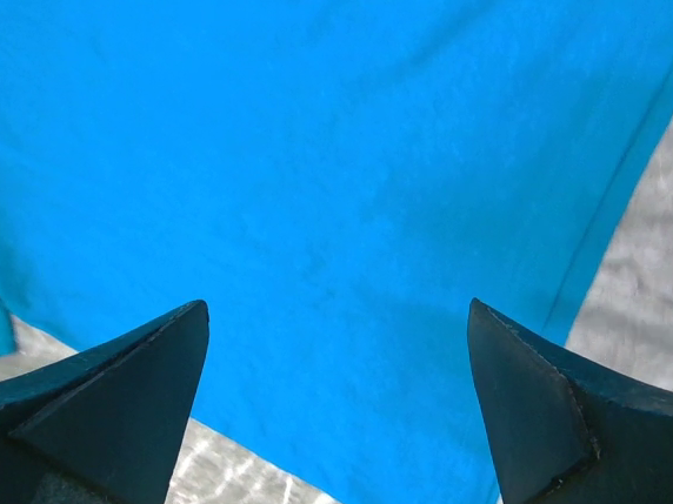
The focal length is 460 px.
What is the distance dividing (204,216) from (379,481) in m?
0.18

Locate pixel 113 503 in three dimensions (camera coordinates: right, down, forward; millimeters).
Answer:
(-44, 50, 92)

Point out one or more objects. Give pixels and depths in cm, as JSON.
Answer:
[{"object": "cloth", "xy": [320, 142], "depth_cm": 24.4}]

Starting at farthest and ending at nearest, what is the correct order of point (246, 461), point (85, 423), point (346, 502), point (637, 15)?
1. point (246, 461)
2. point (346, 502)
3. point (637, 15)
4. point (85, 423)

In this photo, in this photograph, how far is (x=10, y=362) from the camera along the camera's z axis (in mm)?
360

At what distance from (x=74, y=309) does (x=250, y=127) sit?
0.612 ft

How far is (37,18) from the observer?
29.8cm

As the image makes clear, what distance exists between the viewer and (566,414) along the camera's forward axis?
3.03 inches

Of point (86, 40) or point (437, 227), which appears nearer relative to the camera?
point (437, 227)

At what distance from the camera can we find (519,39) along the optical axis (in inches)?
8.02

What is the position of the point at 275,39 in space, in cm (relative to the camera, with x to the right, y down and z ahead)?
(-3.2, -11.2, 24.4)

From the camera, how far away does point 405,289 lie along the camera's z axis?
0.24 metres

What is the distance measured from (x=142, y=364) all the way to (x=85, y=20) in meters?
0.27

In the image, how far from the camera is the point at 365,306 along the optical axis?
0.821 feet

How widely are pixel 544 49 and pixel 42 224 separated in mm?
327

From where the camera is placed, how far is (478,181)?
0.22m

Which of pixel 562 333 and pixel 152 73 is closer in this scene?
pixel 562 333

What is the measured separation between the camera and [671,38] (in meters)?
0.18
